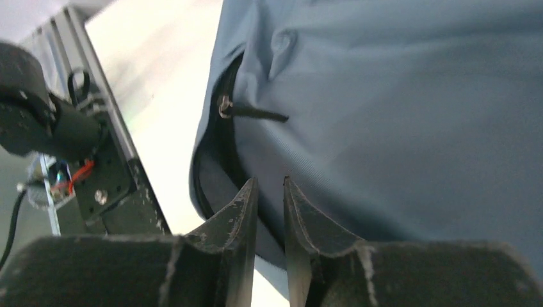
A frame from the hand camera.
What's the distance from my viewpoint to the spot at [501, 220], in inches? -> ~6.1 in
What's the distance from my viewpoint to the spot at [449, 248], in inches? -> ~1.3 in
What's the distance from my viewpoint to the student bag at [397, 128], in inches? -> ~7.5 in
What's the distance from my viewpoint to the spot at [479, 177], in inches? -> ~6.5 in
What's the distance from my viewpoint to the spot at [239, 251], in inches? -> ~2.6 in
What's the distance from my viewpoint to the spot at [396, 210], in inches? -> ~6.9 in
